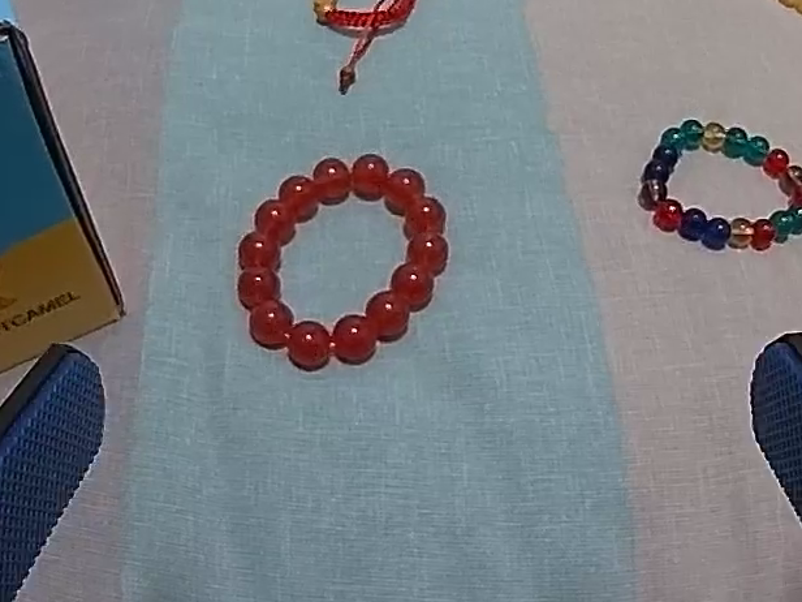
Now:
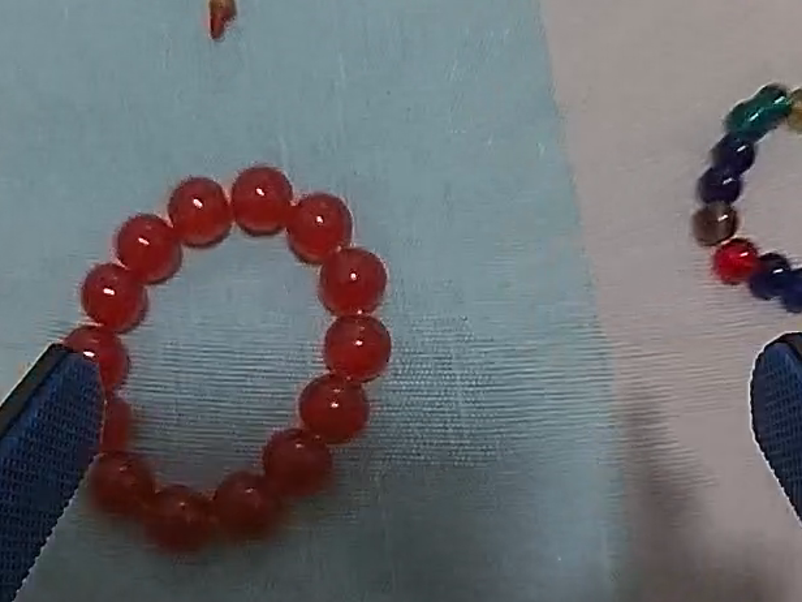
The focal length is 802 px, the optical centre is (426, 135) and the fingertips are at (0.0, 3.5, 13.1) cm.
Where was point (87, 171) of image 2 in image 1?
[264, 150]
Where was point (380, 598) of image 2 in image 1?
[441, 397]
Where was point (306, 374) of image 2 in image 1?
[395, 264]
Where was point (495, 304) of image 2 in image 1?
[516, 227]
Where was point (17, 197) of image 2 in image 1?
[217, 165]
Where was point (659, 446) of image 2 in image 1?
[627, 311]
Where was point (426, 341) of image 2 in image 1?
[472, 248]
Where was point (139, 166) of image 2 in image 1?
[297, 149]
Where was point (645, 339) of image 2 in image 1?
[613, 252]
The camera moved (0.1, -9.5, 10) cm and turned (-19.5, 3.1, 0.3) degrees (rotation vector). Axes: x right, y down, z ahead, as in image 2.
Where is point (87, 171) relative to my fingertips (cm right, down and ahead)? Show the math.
In image 1: (264, 150)
Lens distortion: noticeable, but triangulation still works here
With the camera's turn undone = (264, 150) rotated by (19.5, -3.1, -0.3) degrees = (207, -133)
Parallax in y = -133 - 171 = -304 px
Pixels from centre = -133 - 135 = -268 px
Depth = (focal length × move down - pixels from centre × move ahead) / parallax = (802 × (-9.5) - (-268) × 10) / (-304) = (-7619 - (-2680)) / (-304) = -4939 / (-304) = 16.2 cm
Right of the camera ≈ -7.3 cm
Down from the camera ≈ 0.8 cm
From the fingertips = (right, down, depth) - fingertips = (-7.3, 0.8, 16.2) - (0.0, 3.5, 13.1) = (-7.3, -2.7, 3.1) cm
If I closed now, would that point be between the fingertips? no
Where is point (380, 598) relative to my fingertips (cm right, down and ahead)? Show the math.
In image 1: (441, 397)
Lens distortion: too large to triangulate
Depth ≈ 13.8 cm
Right of the camera ≈ -0.9 cm
Down from the camera ≈ 9.1 cm
From the fingertips = (right, down, depth) - fingertips = (-0.9, 9.1, 13.8) - (0.0, 3.5, 13.1) = (-0.9, 5.6, 0.7) cm
If I closed now, would that point be between the fingertips? no
